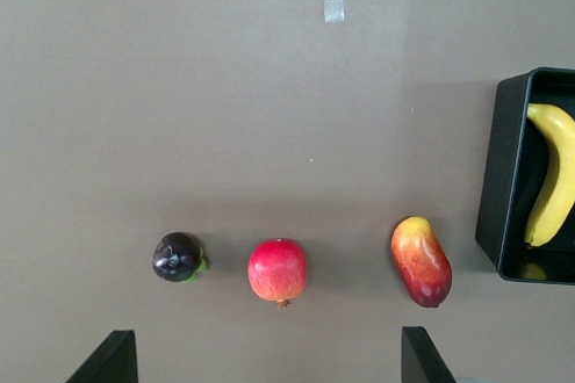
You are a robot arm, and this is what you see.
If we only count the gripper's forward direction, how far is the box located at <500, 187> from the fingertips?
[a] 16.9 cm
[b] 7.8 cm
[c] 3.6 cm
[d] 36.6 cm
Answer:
d
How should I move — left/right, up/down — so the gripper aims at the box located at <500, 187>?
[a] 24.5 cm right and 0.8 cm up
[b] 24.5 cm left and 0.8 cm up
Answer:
a
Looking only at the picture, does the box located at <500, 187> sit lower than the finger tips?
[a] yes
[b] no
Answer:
b
